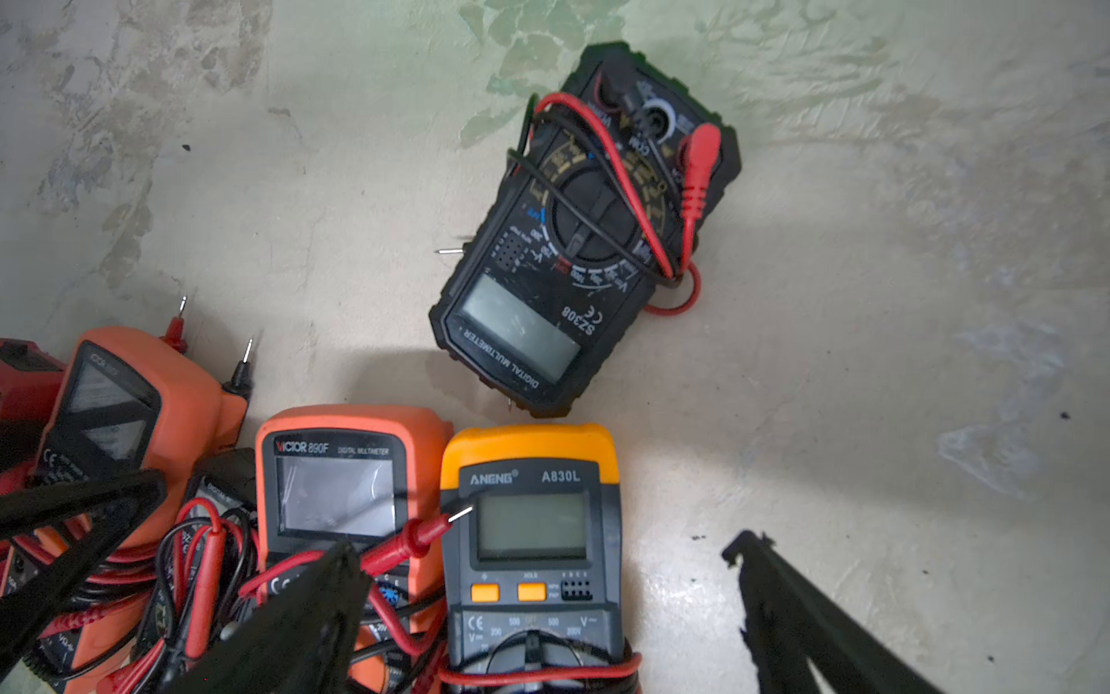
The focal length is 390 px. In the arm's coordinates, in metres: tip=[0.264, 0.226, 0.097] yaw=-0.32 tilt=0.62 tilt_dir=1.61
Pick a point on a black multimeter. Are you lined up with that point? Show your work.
Black multimeter: pixel (585, 240)
Going straight down, the gripper lands at: (584, 507)
Error right in the picture ≈ 0.003 m
Error up in the picture ≈ 0.089 m
Picture right, in the arm's axes = (cos(yaw), sin(yaw)) = (cos(-0.32), sin(-0.32)) = (0.949, -0.315)
Picture up, in the arm's axes = (-sin(yaw), cos(yaw)) = (0.315, 0.949)
Move = error right × picture right + error up × picture up = 0.003 × (0.949, -0.315) + 0.089 × (0.315, 0.949) = (0.031, 0.084) m
Target = tip + move = (0.264, 0.226) + (0.031, 0.084) = (0.295, 0.310) m
Distance to move = √(0.031² + 0.084²) = 0.090 m
Lined up (within 0.02 m)? 0.090 ≥ 0.02, so no
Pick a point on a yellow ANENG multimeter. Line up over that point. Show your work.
Yellow ANENG multimeter: pixel (532, 529)
Going straight down, the gripper lands at: (584, 507)
Error right in the picture ≈ -0.019 m
Error up in the picture ≈ -0.009 m
Picture right, in the arm's axes = (cos(yaw), sin(yaw)) = (cos(-0.32), sin(-0.32)) = (0.949, -0.315)
Picture up, in the arm's axes = (-sin(yaw), cos(yaw)) = (0.315, 0.949)
Move = error right × picture right + error up × picture up = -0.019 × (0.949, -0.315) + (-0.009) × (0.315, 0.949) = (-0.021, -0.003) m
Target = tip + move = (0.264, 0.226) + (-0.021, -0.003) = (0.243, 0.223) m
Distance to move = √((-0.021)² + (-0.003)²) = 0.021 m
Lined up to begin with (within 0.02 m)? 0.021 ≥ 0.02, so no
